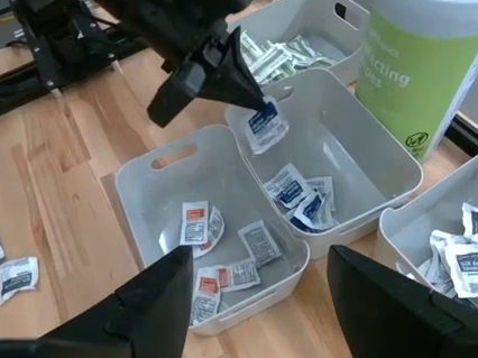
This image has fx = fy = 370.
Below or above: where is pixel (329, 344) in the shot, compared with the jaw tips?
below
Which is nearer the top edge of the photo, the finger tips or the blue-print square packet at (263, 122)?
the blue-print square packet at (263, 122)
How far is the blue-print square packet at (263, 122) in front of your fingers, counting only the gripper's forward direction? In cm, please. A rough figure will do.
29 centimeters
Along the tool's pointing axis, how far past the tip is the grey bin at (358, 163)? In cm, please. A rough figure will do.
33 centimeters
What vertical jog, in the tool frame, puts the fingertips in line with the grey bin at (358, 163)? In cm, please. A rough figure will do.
down by 6 centimeters
